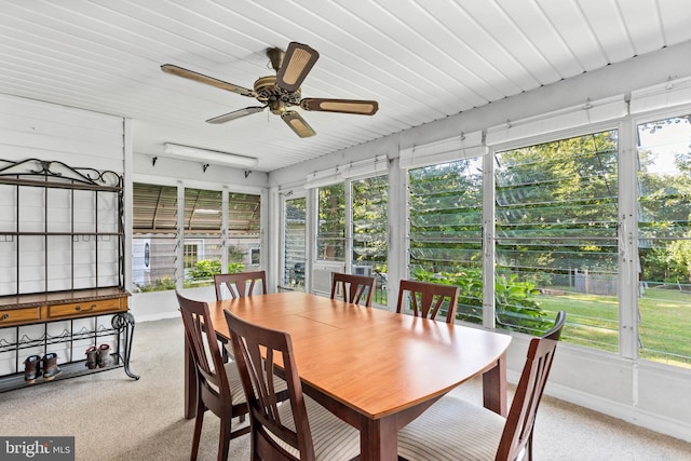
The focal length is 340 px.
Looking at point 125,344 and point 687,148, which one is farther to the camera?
point 125,344

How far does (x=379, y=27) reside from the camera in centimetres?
204

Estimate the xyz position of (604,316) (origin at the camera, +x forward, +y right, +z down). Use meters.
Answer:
(2.58, 1.96, 0.65)

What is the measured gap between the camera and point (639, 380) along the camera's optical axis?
2369 millimetres

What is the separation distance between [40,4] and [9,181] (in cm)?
176

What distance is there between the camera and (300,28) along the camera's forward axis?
2035 mm

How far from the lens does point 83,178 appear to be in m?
3.33

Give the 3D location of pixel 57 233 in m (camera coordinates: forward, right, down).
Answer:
(3.09, -2.60, 0.03)

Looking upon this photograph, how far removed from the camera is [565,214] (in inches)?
109

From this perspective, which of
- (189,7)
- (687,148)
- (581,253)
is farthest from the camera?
(581,253)

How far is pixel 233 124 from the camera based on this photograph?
3.76 metres

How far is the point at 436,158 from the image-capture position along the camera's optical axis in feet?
11.7

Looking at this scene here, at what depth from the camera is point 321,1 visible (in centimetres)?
180

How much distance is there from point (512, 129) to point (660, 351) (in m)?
1.96

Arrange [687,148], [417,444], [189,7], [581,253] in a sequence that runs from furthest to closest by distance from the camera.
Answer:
[581,253]
[687,148]
[189,7]
[417,444]

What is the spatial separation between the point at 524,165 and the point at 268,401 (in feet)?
9.25

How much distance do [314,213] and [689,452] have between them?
458 centimetres

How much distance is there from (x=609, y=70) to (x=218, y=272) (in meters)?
5.64

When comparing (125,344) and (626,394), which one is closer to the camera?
(626,394)

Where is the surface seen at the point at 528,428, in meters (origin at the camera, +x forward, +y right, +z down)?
(1.34, 0.72, 0.78)

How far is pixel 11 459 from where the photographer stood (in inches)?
78.2

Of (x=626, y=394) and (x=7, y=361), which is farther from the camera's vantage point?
(x=7, y=361)

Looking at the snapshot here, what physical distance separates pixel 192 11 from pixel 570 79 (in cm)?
275
